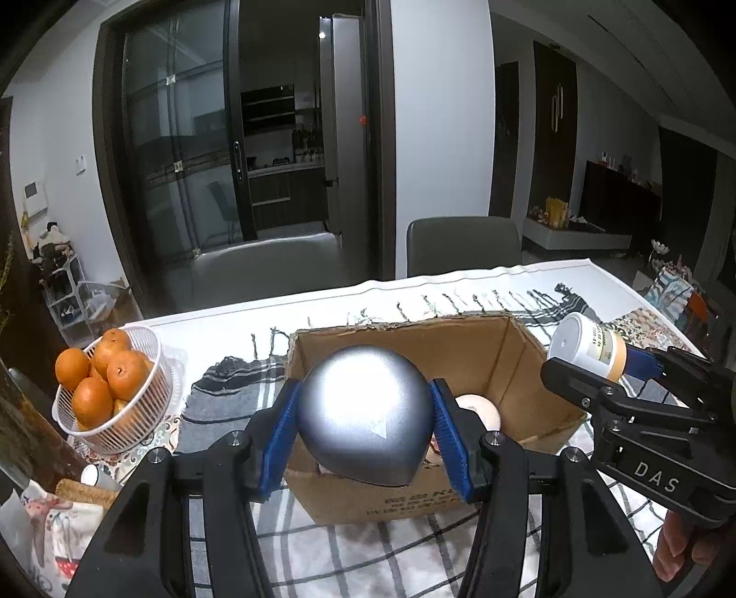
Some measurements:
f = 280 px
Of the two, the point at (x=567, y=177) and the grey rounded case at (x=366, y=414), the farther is the point at (x=567, y=177).
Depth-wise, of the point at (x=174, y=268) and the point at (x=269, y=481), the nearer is the point at (x=269, y=481).
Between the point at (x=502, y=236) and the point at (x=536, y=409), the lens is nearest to the point at (x=536, y=409).
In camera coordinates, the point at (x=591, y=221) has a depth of 2312 millimeters.
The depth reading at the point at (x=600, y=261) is 2332 millimeters.
